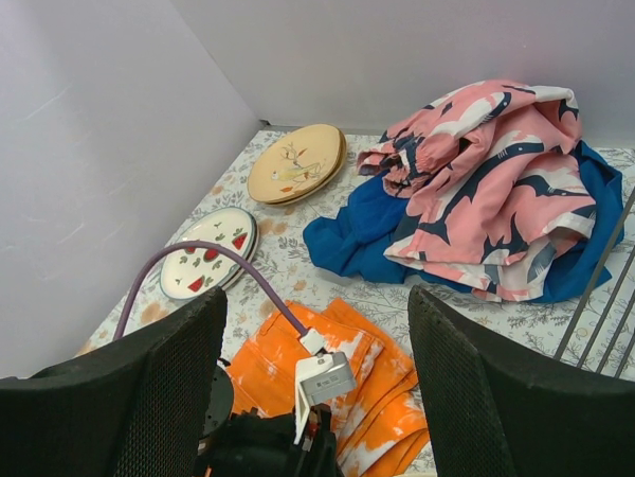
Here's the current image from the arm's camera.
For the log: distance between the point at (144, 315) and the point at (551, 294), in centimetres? 67.0
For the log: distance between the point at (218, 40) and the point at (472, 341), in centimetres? 91.4
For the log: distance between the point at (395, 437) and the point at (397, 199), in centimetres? 28.5
